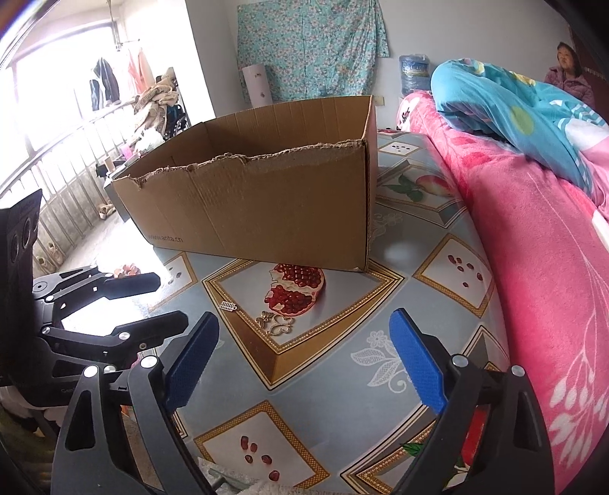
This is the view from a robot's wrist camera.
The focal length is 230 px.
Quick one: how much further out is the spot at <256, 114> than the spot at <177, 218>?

Roughly 10.6 centimeters

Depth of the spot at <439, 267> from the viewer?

Roughly 17.5 centimeters

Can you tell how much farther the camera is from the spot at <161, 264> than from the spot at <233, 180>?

Roughly 9.6 centimeters

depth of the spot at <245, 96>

Roughly 184.7 centimeters

